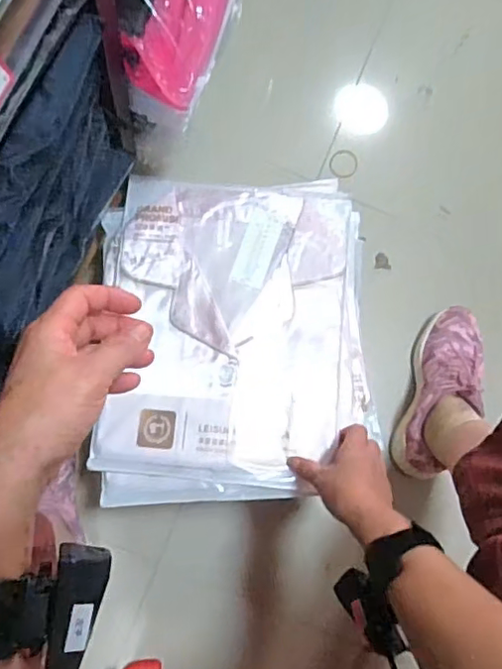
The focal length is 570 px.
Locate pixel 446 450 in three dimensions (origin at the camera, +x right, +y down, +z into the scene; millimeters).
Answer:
(243, 144, 715)

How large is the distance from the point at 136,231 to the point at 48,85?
0.245 metres

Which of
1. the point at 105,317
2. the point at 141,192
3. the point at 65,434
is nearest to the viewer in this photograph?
the point at 65,434

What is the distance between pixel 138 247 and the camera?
675 millimetres

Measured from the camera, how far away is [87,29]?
449mm

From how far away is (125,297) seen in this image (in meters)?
0.375

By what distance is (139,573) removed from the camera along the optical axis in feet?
2.518

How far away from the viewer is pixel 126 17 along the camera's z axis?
0.543 metres

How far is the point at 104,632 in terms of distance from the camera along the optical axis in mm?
741

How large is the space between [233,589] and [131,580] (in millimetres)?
142

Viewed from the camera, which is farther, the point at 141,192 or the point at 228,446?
the point at 141,192

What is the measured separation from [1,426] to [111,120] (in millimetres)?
401

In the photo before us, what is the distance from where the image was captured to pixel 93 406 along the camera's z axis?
0.311 m

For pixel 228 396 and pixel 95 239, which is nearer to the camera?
pixel 228 396

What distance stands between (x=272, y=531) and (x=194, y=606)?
5.74 inches

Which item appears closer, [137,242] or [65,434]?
[65,434]

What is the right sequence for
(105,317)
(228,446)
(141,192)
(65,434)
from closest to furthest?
(65,434)
(105,317)
(228,446)
(141,192)

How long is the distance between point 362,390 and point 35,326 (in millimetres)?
449

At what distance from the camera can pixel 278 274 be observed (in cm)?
67.1

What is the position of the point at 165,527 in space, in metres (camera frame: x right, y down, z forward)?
(-0.119, 0.268, 0.783)

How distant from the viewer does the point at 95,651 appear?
732 millimetres

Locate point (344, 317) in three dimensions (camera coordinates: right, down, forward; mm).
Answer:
(110, -20, 681)

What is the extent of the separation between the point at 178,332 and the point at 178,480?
16.3cm
